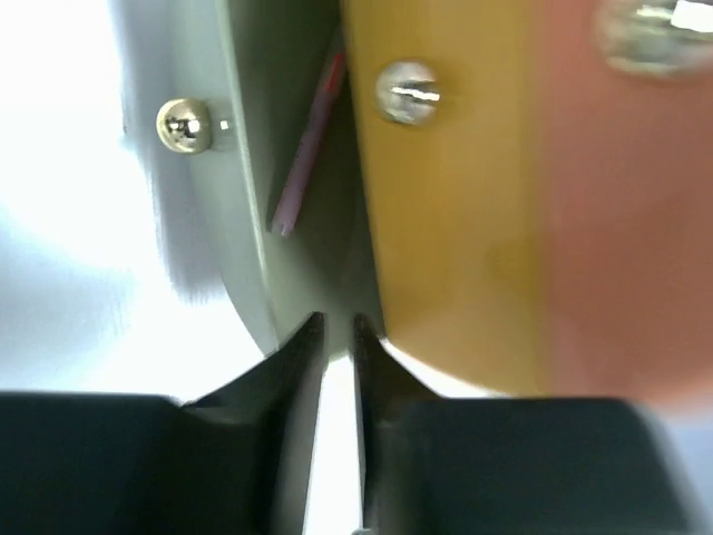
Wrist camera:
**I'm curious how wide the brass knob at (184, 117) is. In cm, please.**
2.1

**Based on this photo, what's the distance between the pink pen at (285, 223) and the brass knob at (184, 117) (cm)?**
5.8

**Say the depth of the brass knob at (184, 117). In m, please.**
0.173

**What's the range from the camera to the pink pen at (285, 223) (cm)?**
18.5

